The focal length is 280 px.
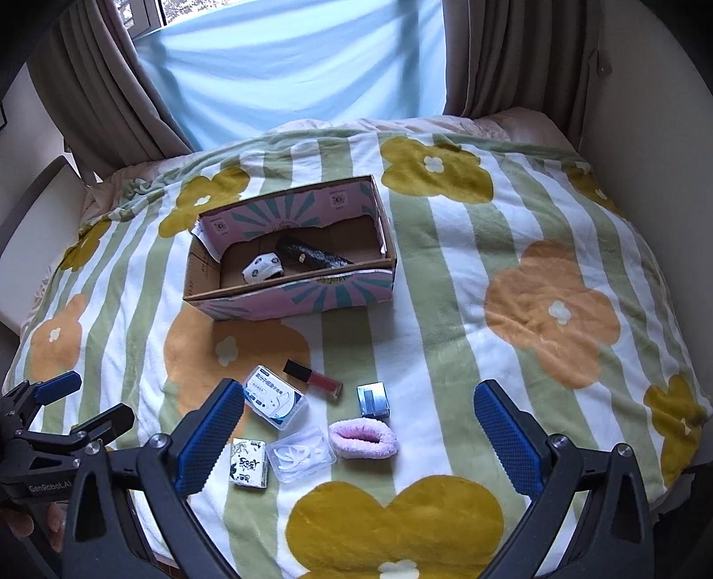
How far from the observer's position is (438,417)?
31.1 centimetres

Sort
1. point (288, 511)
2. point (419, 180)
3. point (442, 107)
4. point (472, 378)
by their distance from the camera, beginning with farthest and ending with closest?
point (442, 107)
point (419, 180)
point (472, 378)
point (288, 511)

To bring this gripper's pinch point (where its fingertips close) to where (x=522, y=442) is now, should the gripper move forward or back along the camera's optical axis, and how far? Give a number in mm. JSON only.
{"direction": "back", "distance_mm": 57}

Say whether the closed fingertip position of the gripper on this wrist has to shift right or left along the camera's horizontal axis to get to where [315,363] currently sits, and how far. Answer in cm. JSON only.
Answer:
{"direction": "left", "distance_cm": 6.6}

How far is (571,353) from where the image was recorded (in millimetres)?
320

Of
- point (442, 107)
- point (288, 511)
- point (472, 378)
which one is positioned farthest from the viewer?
point (442, 107)

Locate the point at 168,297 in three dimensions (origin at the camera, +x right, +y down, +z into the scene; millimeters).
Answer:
(-381, -8, 431)

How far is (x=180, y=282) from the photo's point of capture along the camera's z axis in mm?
446

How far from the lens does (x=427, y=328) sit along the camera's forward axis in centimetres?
38.1

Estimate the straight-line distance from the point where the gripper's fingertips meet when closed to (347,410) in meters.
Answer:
0.226

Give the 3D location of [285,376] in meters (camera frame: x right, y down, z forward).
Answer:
(-0.107, 0.104, 0.357)

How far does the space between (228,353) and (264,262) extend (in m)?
0.153

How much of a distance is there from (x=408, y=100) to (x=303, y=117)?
41.5 centimetres

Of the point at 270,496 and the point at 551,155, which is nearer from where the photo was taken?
the point at 270,496

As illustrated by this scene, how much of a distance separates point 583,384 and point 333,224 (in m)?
0.500

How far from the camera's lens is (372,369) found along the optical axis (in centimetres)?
35.6

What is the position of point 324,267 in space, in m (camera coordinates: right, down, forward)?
(-0.058, -0.053, 0.404)

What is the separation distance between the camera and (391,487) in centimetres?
26.3

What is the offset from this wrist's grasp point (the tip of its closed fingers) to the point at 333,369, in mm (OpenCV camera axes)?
(-40, 56, 230)

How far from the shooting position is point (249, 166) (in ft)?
1.904

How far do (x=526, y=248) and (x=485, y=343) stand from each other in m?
0.199

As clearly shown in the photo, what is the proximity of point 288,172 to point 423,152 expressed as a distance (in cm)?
31.9

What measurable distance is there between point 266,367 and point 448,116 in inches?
33.65

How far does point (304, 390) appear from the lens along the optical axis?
1.134 feet

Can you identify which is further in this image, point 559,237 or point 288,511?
point 559,237

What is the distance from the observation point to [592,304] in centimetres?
35.7

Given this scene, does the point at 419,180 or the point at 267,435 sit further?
the point at 419,180
